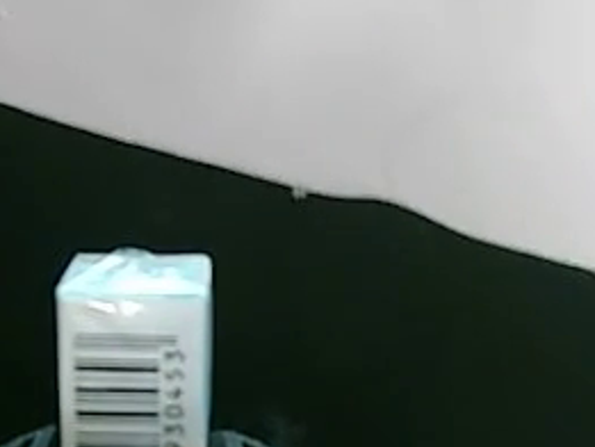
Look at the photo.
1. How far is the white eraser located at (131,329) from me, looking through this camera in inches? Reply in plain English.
The camera sees the white eraser located at (131,329) at a depth of 4.6 inches.
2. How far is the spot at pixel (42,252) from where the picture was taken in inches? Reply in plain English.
Along the camera's viewing axis, the spot at pixel (42,252) is 20.2 inches out.
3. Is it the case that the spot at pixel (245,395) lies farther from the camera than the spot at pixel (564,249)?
no
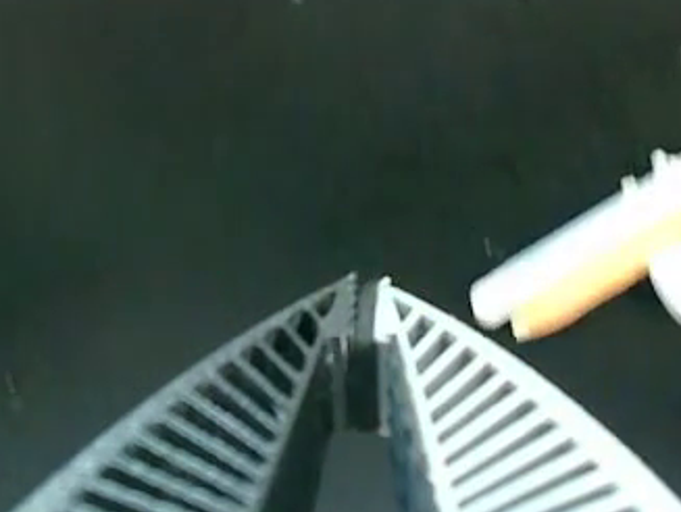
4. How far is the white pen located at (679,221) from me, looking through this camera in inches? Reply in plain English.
The camera sees the white pen located at (679,221) at a depth of 11.1 inches.
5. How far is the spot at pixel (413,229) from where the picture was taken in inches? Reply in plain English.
Along the camera's viewing axis, the spot at pixel (413,229) is 12.2 inches out.
